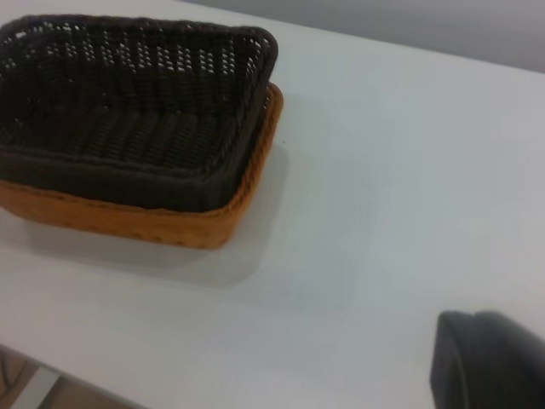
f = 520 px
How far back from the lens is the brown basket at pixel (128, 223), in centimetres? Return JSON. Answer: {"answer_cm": 47.6}
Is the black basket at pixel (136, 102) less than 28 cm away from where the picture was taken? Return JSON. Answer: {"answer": false}
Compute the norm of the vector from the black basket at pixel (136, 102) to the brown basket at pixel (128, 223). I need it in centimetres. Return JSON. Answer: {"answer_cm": 19.7}
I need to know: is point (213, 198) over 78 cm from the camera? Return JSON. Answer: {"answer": false}
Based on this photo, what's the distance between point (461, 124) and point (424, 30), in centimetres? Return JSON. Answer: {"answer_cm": 21.5}
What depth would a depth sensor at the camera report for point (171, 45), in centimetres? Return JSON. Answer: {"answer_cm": 54.9}
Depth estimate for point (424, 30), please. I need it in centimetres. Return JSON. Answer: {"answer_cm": 75.7}
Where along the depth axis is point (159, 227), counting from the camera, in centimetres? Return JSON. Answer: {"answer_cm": 46.8}
